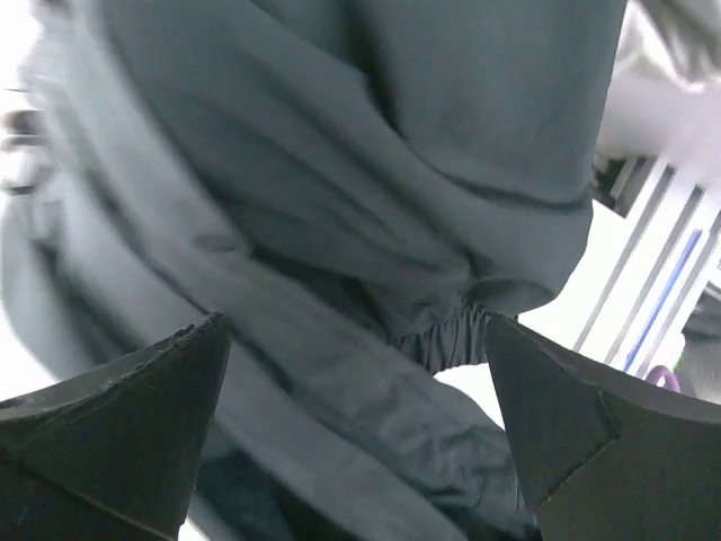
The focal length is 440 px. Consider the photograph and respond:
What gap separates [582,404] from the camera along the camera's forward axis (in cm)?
8.6

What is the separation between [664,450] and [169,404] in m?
0.098

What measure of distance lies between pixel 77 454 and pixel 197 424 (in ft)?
0.172

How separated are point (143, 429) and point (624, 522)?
3.67 inches

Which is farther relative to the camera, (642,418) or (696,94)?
(696,94)

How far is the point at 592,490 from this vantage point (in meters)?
0.083

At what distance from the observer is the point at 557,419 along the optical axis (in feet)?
0.318

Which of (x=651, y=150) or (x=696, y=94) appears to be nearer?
(x=696, y=94)

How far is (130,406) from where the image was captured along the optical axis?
0.086 m

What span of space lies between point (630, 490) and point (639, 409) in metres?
0.013

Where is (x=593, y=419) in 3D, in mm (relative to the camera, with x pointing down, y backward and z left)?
(28, -82, -44)

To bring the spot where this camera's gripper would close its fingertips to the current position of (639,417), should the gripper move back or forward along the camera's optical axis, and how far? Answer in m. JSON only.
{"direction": "back", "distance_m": 0.080}

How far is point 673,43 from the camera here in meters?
0.206

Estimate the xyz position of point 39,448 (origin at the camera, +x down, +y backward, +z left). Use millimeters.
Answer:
(25, -62, 46)

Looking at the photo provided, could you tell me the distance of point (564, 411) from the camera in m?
0.093

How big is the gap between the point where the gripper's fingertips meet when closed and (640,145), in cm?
26.9

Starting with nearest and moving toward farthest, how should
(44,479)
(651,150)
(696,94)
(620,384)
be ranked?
(44,479)
(620,384)
(696,94)
(651,150)

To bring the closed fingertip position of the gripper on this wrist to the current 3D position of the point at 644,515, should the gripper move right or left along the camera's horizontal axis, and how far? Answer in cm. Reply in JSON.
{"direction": "right", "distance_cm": 4.7}

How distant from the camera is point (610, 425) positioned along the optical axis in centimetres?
7.7

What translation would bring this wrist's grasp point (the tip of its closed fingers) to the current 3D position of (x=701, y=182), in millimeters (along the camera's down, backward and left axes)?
(-85, -168, -250)

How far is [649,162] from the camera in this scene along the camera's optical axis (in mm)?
312

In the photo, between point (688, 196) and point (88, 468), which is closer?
point (88, 468)

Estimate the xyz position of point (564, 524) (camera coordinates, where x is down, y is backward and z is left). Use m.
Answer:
(0.054, -0.094, -0.044)

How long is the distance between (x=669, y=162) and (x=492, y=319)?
0.847 feet

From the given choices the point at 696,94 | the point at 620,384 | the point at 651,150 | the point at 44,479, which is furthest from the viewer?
the point at 651,150

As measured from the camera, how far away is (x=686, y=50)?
20.6 centimetres

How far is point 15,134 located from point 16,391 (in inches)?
5.52
